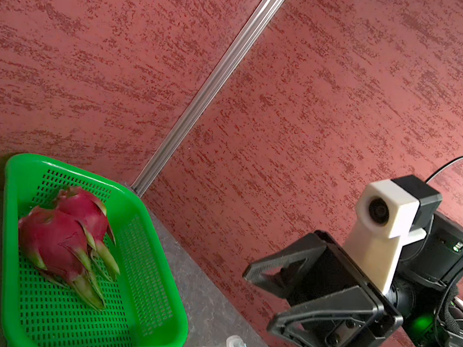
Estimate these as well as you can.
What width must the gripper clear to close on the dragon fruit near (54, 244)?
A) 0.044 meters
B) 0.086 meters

B

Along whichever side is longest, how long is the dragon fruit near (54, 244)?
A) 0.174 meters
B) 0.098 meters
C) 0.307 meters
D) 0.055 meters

A

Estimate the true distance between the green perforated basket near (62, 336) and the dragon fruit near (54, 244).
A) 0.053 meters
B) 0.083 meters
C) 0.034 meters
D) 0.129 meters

D

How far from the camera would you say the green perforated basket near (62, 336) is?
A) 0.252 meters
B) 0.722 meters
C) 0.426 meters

C

